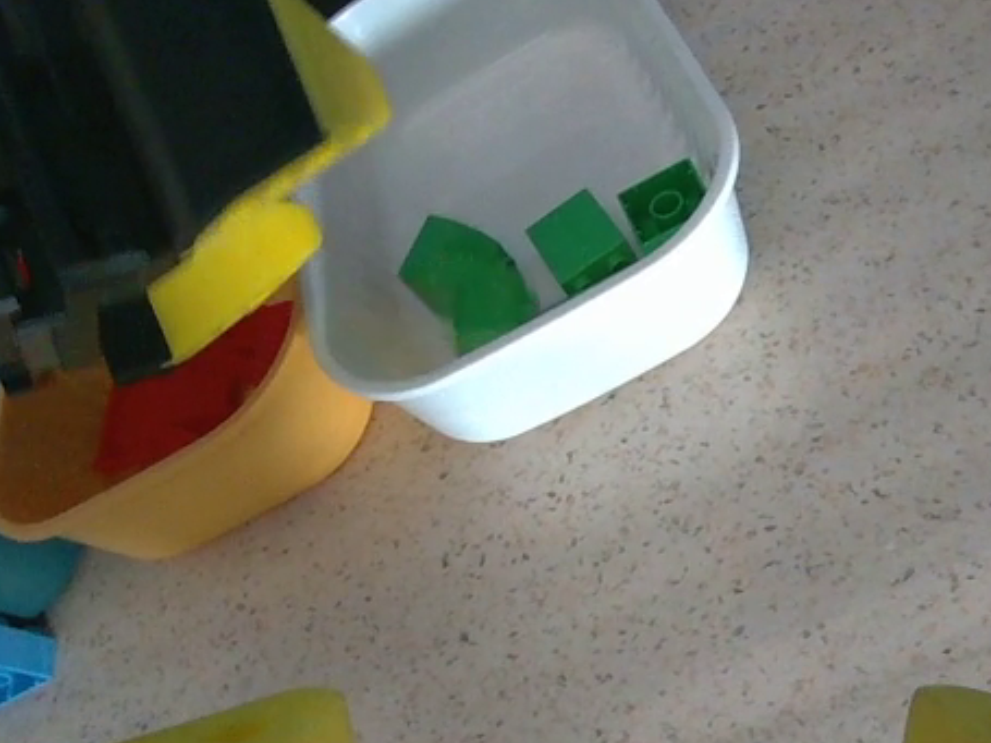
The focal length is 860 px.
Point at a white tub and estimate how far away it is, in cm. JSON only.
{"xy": [539, 77], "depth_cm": 42.6}
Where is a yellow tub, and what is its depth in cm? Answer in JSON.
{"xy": [297, 428], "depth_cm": 32.3}
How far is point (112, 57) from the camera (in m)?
0.153
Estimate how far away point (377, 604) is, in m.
0.322
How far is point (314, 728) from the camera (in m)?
0.083
